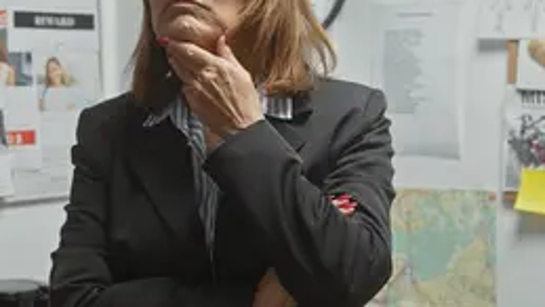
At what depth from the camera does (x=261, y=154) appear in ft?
4.35

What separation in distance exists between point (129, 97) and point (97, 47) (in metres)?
0.89

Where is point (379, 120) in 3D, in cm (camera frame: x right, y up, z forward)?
(15, 4, 155)

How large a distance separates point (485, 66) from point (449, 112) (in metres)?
0.14

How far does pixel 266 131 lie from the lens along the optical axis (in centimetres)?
135

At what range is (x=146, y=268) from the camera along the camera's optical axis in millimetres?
1466

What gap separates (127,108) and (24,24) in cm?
82

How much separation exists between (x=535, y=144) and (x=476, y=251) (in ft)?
0.93

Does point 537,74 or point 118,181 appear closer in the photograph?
point 118,181

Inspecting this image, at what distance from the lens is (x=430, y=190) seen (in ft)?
8.68

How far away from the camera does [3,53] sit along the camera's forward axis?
2286 mm

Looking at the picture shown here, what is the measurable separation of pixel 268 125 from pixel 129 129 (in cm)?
26

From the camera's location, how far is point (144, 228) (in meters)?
1.47

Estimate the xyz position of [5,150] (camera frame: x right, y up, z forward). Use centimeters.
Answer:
(-55, 1, 230)

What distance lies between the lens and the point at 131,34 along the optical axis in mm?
2501

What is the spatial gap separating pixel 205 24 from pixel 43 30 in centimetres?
94

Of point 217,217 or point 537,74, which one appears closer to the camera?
point 217,217

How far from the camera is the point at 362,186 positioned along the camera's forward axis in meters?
1.47

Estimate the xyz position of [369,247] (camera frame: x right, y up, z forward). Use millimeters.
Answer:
(120, -116, 1389)

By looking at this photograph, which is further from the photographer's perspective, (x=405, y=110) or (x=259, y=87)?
(x=405, y=110)

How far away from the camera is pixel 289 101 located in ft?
4.99
